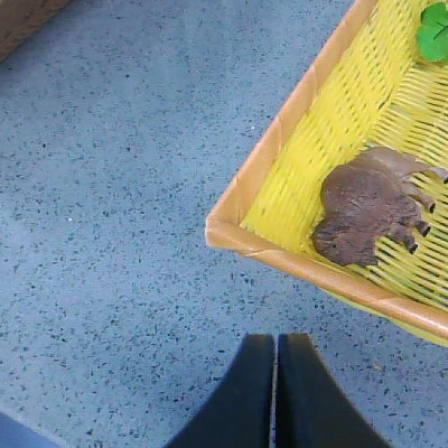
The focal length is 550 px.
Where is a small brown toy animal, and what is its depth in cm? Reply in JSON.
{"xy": [370, 198], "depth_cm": 28.6}
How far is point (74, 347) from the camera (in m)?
0.290
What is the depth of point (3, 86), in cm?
39.1
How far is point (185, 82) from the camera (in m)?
0.397
